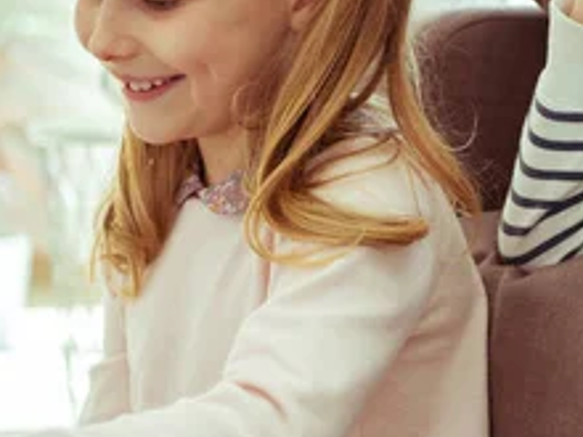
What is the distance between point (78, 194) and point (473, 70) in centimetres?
263

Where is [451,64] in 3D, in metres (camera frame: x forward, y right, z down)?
(1.57, 0.13, -0.12)

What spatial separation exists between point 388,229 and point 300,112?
11 cm

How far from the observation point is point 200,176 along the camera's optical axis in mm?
1326

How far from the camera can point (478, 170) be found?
1582 millimetres

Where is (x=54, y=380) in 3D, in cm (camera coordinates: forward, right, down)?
(358, -41, 28)

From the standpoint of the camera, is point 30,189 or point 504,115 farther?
point 30,189

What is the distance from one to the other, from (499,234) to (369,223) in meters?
0.23

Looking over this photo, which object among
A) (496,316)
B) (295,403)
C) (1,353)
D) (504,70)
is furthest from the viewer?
(1,353)

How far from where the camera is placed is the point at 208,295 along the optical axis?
4.11 feet

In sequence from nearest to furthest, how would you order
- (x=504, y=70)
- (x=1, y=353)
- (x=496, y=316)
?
(x=496, y=316) → (x=504, y=70) → (x=1, y=353)

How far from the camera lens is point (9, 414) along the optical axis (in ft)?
10.5

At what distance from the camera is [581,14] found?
1.34 meters

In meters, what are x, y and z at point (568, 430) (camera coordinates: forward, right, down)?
(1.16, 0.16, 0.12)

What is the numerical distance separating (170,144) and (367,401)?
25cm

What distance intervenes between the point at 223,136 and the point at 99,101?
3773 mm

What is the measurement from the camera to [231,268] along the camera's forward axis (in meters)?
1.25

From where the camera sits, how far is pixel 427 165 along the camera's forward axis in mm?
1203

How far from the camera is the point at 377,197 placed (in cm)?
117

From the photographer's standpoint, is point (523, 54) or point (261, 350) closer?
point (261, 350)

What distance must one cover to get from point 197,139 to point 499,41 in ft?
1.21

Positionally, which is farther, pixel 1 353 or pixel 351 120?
pixel 1 353

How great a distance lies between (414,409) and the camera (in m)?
1.21
